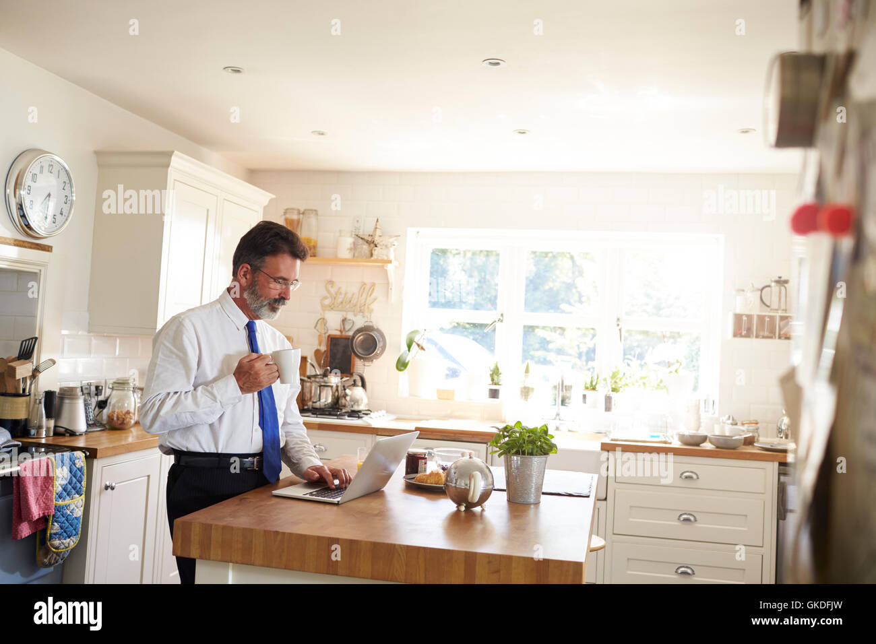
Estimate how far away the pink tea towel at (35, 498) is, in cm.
262.7
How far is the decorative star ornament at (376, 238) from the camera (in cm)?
485.9
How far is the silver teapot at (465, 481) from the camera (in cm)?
180.9
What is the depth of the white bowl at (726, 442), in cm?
387.3
